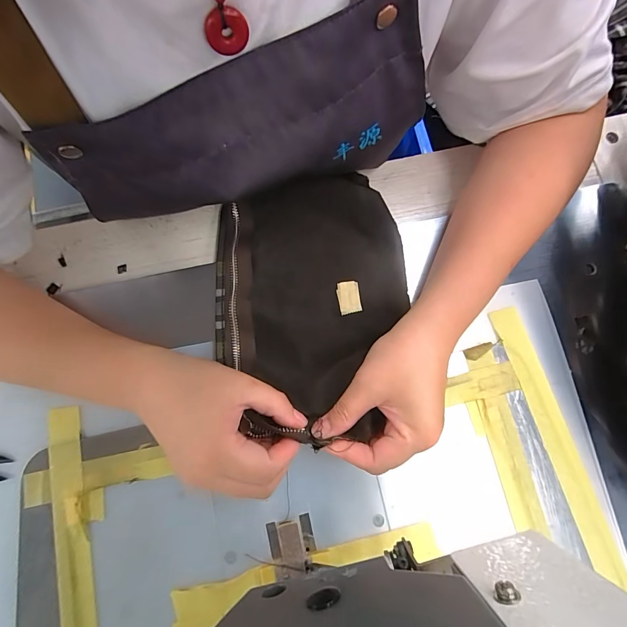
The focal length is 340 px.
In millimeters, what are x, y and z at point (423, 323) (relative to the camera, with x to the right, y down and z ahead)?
(73, 7, 228)

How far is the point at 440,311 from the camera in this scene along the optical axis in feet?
0.753

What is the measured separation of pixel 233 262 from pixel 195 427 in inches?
5.82

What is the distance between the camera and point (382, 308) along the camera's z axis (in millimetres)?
291

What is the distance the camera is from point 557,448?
0.274 meters

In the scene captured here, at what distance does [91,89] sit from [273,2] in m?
0.111

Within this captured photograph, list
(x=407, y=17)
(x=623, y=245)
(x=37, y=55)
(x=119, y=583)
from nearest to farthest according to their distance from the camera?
1. (x=37, y=55)
2. (x=407, y=17)
3. (x=119, y=583)
4. (x=623, y=245)

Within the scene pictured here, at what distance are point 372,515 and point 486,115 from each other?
33.5 centimetres

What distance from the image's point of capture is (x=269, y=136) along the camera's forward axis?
238 millimetres

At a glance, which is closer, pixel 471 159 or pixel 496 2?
pixel 496 2

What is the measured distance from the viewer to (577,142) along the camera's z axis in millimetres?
254

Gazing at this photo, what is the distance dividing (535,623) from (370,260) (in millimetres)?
238

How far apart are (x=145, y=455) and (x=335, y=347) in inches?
6.78

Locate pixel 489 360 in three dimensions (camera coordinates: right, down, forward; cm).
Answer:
(14.9, 4.0, 28.8)

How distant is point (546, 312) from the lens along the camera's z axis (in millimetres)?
299

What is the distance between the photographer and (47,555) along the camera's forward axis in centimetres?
25.6

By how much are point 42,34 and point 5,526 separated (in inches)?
13.00

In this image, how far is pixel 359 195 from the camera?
302 mm

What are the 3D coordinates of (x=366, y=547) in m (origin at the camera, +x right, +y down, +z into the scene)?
(0.041, 0.179, 0.262)

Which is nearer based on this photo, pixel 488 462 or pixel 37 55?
pixel 37 55

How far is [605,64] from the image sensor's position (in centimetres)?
24.1

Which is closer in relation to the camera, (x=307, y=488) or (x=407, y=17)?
(x=407, y=17)

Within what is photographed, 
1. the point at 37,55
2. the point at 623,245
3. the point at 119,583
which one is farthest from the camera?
the point at 623,245
